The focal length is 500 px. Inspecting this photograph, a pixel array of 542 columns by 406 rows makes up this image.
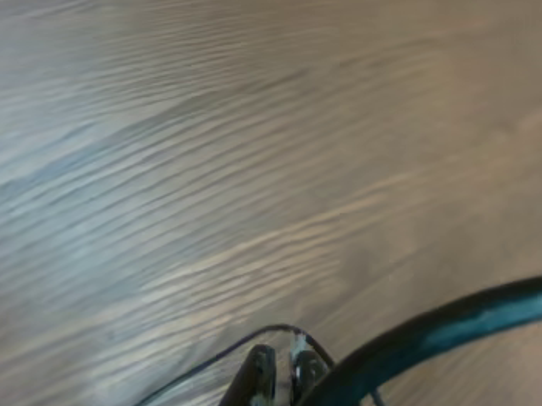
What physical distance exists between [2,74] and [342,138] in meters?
0.268

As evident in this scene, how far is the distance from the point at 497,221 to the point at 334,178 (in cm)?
20.9

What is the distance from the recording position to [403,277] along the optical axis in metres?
0.458

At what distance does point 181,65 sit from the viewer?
392 mm

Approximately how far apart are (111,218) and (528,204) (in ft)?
1.461

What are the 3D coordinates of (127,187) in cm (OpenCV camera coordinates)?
(-10.1, -1.1, 36.1)

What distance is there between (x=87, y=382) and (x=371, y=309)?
0.233 m

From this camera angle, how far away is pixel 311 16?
1.488 ft

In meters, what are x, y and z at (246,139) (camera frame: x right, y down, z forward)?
(-0.020, -0.051, 0.407)

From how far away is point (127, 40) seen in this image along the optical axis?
1.231ft

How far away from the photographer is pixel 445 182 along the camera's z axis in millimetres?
497

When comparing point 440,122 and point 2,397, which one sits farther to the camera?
point 440,122

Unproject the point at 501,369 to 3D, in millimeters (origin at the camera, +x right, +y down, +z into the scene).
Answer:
(232, 168, 495)

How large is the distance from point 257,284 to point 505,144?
0.339 metres

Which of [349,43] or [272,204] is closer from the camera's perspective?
[272,204]

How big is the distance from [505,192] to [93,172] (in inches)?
16.57

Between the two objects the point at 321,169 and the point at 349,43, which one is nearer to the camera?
the point at 321,169

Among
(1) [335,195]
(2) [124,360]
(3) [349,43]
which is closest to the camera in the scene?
(2) [124,360]

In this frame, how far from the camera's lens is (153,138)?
1.225ft

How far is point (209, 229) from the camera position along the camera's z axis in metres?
0.382

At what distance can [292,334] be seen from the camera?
40.0cm

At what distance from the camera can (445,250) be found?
0.485 metres

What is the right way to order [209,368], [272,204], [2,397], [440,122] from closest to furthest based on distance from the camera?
[2,397]
[209,368]
[272,204]
[440,122]
